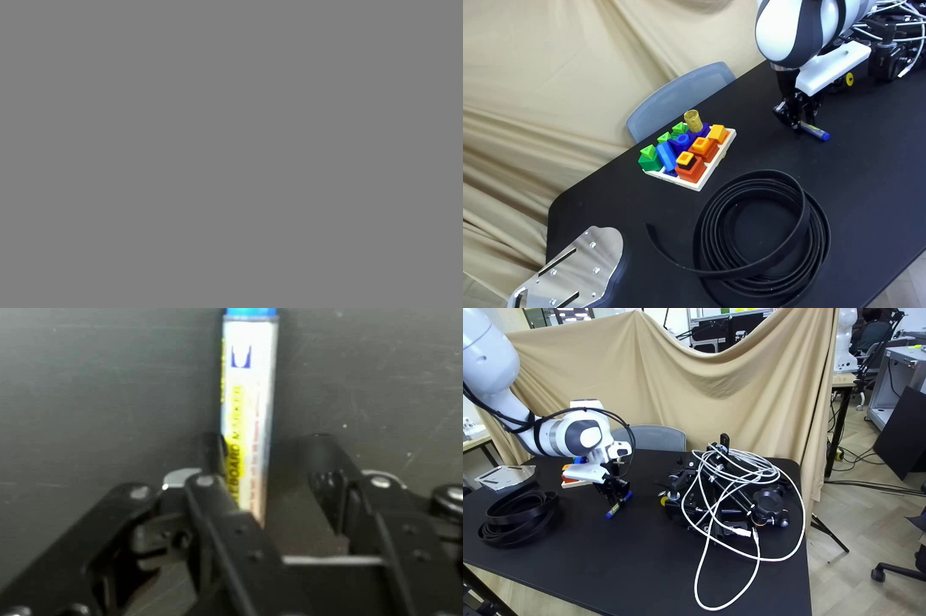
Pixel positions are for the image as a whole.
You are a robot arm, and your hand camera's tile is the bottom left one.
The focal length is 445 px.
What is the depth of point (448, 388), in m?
0.169
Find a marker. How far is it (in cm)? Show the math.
Location: (247, 374)
Opposite edges: (220, 409), (271, 412)
Apparent size = √((271 − 220)² + (412 − 409)²) = 51 px
Actual size ≈ 1.8 cm
Distance = focal length × actual size ÷ apparent size = 445 × 1.8 ÷ 51 = 15.7 cm
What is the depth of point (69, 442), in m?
0.175
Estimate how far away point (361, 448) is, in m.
0.176
